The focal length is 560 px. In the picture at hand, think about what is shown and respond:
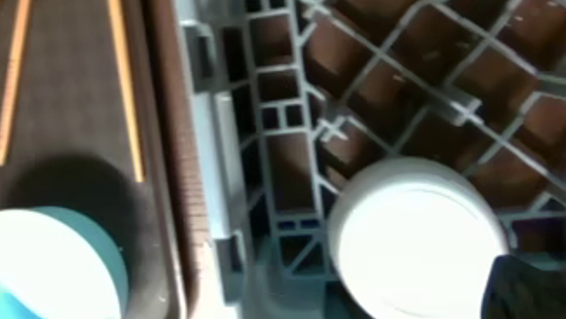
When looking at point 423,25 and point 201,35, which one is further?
point 423,25

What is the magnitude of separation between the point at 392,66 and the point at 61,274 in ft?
0.809

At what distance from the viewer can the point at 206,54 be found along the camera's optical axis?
253 mm

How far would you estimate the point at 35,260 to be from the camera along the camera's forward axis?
0.362 meters

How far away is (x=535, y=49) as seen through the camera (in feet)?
1.030

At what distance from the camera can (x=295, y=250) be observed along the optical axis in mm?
341

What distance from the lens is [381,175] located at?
231 millimetres

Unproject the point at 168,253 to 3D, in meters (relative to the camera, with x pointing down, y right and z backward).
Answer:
(0.060, -0.073, -0.357)

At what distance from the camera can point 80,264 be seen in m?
0.358

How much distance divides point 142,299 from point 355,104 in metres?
0.185

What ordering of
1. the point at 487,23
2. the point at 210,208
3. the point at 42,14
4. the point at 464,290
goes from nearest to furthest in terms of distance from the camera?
the point at 464,290 < the point at 210,208 < the point at 487,23 < the point at 42,14

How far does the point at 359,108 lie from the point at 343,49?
3.5 cm

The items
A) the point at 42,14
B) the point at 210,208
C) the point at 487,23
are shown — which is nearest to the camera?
the point at 210,208

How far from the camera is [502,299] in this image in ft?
0.326

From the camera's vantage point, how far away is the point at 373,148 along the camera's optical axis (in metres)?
0.332

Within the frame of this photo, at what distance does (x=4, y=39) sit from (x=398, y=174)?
268 mm

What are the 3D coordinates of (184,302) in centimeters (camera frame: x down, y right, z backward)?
(9.0, -6.4, -36.2)

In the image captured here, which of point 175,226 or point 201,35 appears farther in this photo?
point 175,226

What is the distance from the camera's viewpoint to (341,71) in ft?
1.073

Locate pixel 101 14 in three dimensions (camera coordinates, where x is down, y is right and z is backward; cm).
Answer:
(-9.0, -11.3, -33.1)

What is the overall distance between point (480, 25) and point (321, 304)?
6.72 inches

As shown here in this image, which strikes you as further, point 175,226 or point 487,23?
point 175,226

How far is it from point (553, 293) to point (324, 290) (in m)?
0.247
